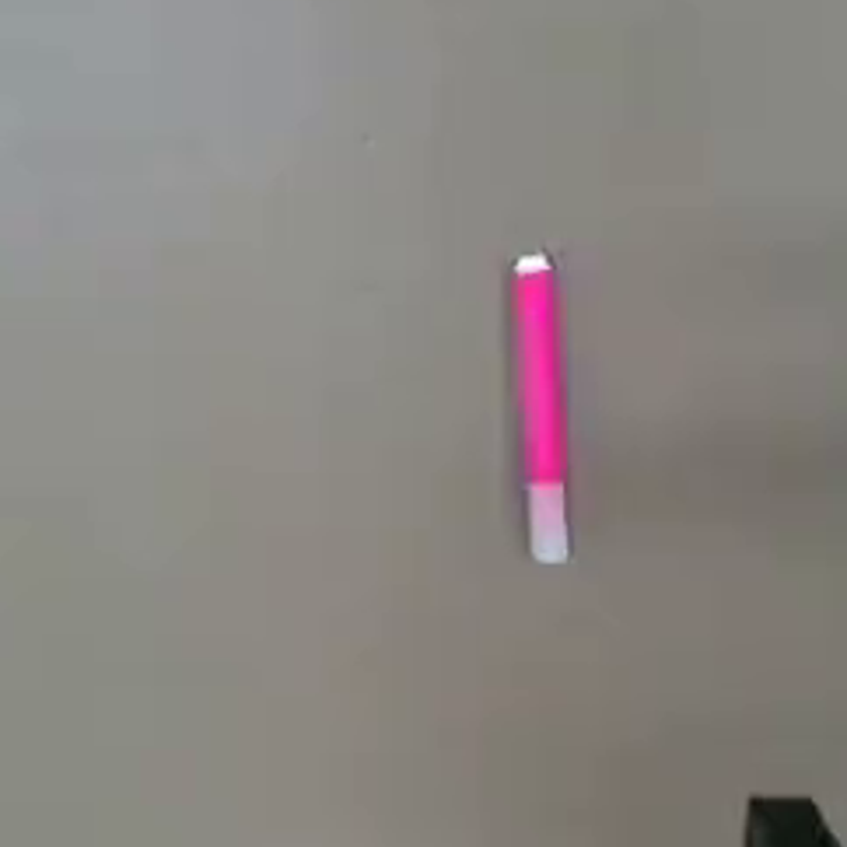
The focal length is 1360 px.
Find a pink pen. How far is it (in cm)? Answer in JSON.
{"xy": [537, 404], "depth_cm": 58.4}
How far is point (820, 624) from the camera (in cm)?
60.6
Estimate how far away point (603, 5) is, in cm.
56.4
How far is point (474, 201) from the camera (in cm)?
57.8
